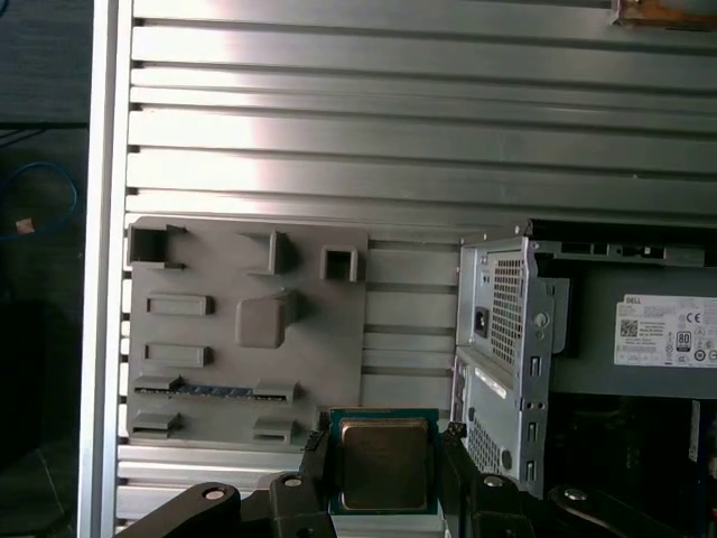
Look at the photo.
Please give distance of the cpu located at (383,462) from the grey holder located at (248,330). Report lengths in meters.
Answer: 0.149 metres
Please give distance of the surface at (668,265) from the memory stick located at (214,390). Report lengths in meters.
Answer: 0.369 metres
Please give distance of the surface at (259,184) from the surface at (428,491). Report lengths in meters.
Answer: 0.334 metres
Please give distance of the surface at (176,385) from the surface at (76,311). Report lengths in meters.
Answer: 1.067 metres
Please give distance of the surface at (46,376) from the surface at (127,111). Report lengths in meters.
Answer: 1.172 metres
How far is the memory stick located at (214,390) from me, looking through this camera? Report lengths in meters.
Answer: 0.412 metres
